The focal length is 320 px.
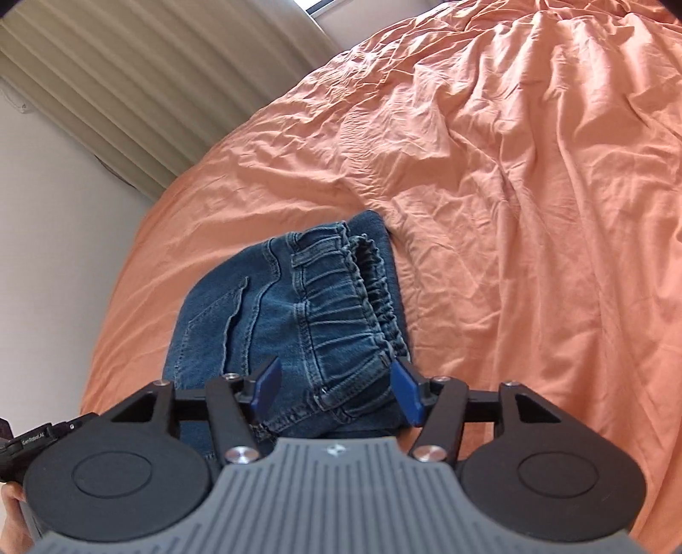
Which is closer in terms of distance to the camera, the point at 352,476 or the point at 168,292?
the point at 352,476

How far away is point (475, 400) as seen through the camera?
0.083 metres

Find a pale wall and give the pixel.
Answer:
(56, 204)

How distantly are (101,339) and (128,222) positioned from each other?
1.148 m

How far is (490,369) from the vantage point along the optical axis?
192mm

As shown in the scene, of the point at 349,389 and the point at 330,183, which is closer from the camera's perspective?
the point at 349,389

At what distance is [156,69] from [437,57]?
1.458m

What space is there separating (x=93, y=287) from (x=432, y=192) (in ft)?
5.210

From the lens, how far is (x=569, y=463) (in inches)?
1.75

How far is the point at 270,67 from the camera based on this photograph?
1.245 m

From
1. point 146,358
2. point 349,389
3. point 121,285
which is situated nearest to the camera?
point 349,389

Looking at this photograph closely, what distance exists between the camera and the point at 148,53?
1031mm

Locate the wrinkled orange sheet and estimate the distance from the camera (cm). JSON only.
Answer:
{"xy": [532, 191], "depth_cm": 23.5}

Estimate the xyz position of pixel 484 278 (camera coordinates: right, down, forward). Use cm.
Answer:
(11.2, -0.5, 23.1)

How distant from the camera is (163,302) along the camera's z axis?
530mm

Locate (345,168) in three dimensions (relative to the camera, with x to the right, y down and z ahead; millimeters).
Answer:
(7, -156, 402)

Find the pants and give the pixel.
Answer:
(298, 307)

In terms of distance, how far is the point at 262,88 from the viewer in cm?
132.1

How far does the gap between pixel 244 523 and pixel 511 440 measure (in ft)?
0.181

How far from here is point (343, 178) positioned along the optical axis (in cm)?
38.4
